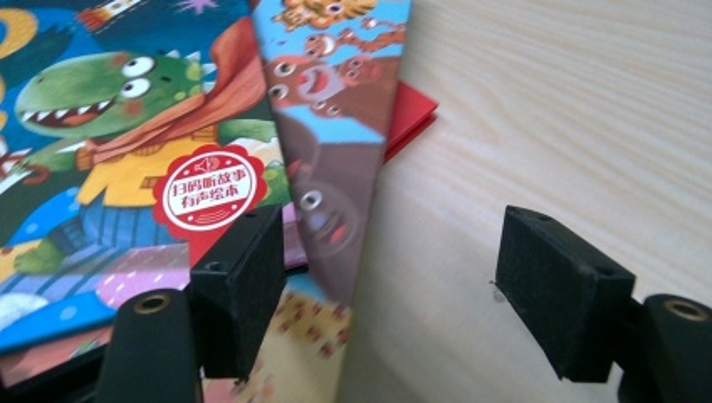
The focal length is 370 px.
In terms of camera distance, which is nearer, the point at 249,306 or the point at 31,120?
the point at 249,306

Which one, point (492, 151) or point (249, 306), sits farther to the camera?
point (492, 151)

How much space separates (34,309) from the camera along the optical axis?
9.0cm

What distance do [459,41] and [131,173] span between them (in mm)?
180

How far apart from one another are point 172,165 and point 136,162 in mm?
12

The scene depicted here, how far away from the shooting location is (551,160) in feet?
0.539

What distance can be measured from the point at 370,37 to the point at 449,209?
0.087 m

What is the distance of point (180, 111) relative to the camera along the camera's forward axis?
0.142 metres

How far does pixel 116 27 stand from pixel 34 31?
3.6 cm

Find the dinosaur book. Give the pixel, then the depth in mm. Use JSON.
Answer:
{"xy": [126, 126], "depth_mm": 133}

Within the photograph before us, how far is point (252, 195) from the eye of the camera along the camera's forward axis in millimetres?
107

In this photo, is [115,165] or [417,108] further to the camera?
[417,108]

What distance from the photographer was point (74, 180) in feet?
0.363

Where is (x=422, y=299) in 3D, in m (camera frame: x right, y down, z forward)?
(0.025, 0.037, 0.137)

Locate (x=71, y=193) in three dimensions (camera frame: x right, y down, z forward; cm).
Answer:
(-8.4, -0.2, 10.7)

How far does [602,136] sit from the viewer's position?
0.169m

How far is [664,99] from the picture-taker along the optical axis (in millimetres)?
177

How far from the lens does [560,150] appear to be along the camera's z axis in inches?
6.57
